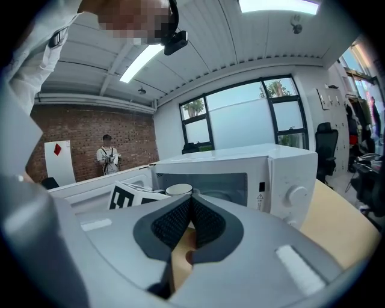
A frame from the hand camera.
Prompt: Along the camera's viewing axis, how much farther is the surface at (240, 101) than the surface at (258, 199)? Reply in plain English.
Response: Approximately 1.93 meters.

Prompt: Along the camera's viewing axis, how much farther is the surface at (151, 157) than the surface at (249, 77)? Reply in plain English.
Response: Approximately 1.46 meters.

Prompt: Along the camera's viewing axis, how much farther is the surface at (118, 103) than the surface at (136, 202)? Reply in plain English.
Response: Approximately 1.85 meters.

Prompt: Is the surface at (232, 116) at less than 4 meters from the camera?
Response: yes

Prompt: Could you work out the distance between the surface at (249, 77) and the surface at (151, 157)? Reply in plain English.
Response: roughly 3.99 meters

